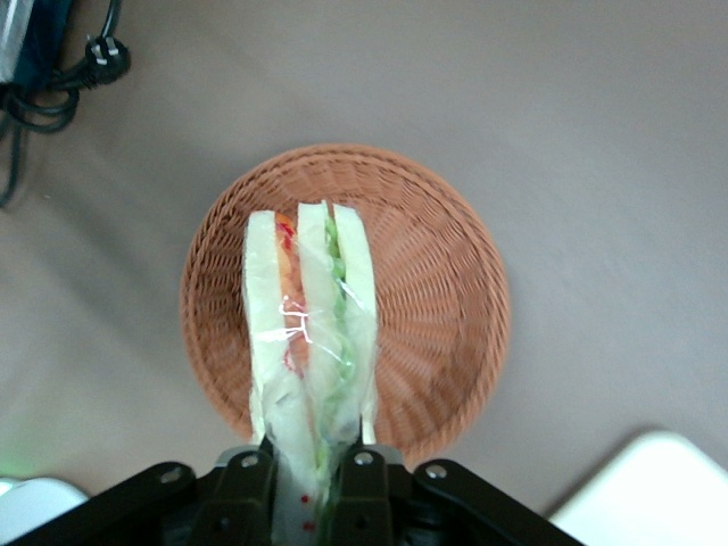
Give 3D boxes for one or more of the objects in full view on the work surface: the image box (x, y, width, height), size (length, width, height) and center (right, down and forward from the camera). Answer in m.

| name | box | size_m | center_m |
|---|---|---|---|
| black power plug | [82, 36, 49, 53] | [0.055, 0.030, 0.026] | [-0.255, -0.205, 0.438] |

